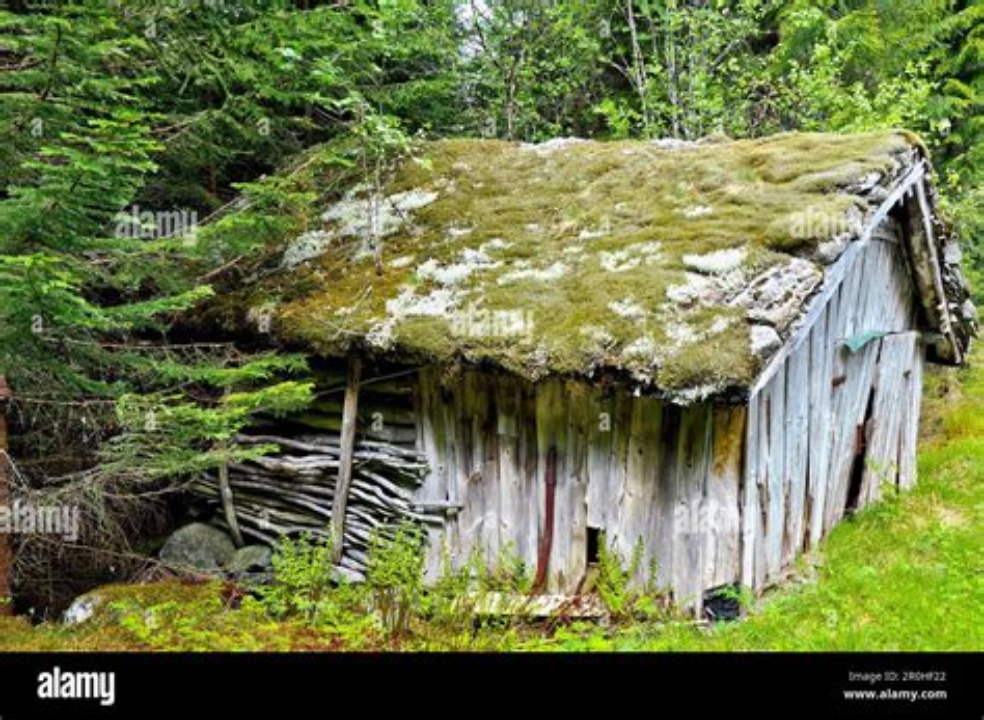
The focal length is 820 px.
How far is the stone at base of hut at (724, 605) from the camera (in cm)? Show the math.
Edge pixels: (702, 603), (741, 603)
Actual size ~ 28.3 cm
Size in the image = 741 - 702 = 39 px
Depth = focal length * actual size / size in the image = 820 * 28.3 / 39 = 595.0 cm
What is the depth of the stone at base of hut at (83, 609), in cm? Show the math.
Edge pixels: (95, 594), (68, 625)
Actual size ~ 30.5 cm
Size in the image = sqrt((95 - 68)**2 + (625 - 594)**2) = 41 px
Depth = focal length * actual size / size in the image = 820 * 30.5 / 41 = 610.0 cm
